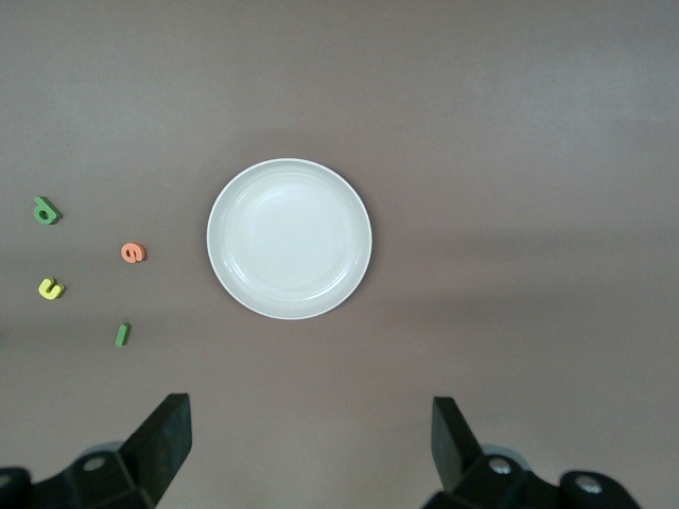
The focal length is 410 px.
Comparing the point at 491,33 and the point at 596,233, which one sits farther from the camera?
the point at 596,233

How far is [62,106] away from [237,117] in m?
0.205

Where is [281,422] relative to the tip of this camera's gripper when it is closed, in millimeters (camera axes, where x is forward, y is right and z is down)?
(416, -75, 176)

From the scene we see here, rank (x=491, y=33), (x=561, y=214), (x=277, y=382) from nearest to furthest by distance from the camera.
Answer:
(x=491, y=33)
(x=561, y=214)
(x=277, y=382)

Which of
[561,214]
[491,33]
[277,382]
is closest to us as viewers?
[491,33]

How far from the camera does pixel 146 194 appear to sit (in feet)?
1.651

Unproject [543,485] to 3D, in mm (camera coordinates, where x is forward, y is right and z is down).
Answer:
(105, 52, 59)

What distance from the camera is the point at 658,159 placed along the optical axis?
505 millimetres

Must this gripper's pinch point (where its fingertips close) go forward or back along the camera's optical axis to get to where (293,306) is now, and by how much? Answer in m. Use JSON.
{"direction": "forward", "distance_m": 0.363}

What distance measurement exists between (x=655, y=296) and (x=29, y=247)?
82.0 cm

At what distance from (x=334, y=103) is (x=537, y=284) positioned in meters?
0.349

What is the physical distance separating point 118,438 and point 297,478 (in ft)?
0.866

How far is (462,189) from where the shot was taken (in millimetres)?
509

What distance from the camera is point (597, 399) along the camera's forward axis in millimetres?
579

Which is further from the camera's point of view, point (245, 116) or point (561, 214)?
point (561, 214)

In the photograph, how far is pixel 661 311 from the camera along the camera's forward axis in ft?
1.807

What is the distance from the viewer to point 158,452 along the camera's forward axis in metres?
0.122

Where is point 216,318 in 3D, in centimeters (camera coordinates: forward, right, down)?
(54.2, -16.6, 8.3)

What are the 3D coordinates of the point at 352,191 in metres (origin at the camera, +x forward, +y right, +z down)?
(0.484, 0.012, -0.076)

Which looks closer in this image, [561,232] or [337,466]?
[561,232]

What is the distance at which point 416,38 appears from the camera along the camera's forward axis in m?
0.469

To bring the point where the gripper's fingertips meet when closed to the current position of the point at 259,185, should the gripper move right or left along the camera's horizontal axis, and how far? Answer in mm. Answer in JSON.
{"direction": "left", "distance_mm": 89}

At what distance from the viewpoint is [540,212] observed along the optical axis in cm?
51.8

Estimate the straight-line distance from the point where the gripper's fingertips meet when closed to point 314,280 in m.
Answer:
0.366

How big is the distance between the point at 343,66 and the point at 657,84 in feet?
1.231

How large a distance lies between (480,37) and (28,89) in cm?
52.7

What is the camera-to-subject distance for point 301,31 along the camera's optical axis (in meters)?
0.465
